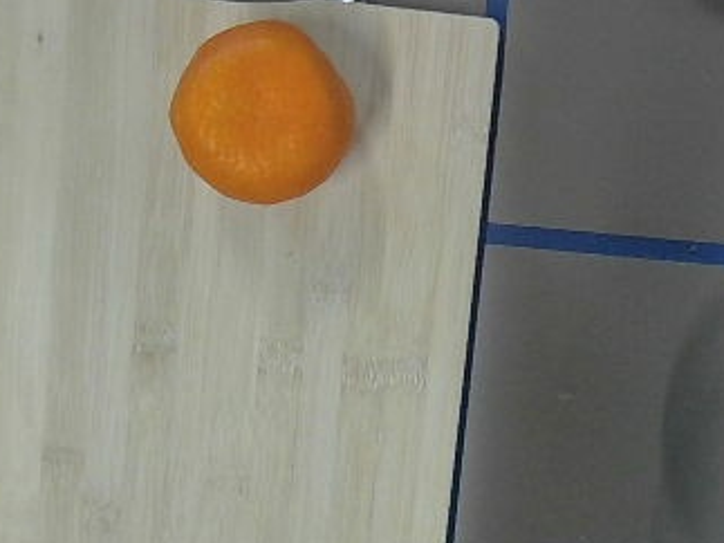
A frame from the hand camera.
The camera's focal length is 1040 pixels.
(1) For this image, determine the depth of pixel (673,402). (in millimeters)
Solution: 479mm
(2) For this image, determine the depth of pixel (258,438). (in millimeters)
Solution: 486mm
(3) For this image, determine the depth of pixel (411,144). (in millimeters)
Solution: 463mm
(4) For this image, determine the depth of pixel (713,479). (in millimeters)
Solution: 482mm
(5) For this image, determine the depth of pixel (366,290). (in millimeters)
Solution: 473mm
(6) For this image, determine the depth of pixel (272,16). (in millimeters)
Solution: 467mm
